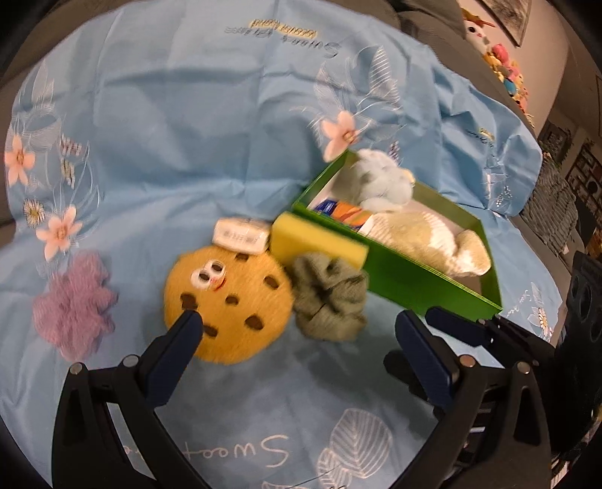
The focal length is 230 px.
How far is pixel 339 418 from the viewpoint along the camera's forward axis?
158mm

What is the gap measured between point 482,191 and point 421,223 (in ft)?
1.541

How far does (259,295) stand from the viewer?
0.206 m

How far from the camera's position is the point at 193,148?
285mm

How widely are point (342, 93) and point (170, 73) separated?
256mm

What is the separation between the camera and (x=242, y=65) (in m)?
0.233

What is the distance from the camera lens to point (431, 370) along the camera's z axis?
0.068m

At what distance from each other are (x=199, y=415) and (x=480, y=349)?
0.343 m

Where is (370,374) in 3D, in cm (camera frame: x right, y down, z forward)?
(6.7, 12.4, 19.1)

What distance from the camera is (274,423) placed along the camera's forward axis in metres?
0.148

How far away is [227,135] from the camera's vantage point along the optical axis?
28.6cm

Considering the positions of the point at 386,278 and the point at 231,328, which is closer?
the point at 231,328

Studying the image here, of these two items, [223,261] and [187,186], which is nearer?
[223,261]

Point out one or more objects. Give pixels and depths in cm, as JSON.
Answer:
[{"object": "yellow sponge", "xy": [316, 243], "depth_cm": 20.7}, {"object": "olive scrunchie", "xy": [329, 297], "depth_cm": 19.0}, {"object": "tissue pack", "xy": [344, 213], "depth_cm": 28.3}, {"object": "green box", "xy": [410, 280], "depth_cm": 21.8}, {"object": "blue floral sheet", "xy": [169, 124], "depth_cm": 25.2}, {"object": "light blue plush", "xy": [380, 181], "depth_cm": 29.8}]

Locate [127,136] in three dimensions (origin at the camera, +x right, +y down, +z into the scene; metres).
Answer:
(-0.253, -0.159, 0.236)

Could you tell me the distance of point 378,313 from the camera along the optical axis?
9.43 inches

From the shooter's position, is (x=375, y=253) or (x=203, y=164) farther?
(x=203, y=164)

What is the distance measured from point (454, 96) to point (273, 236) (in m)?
0.525
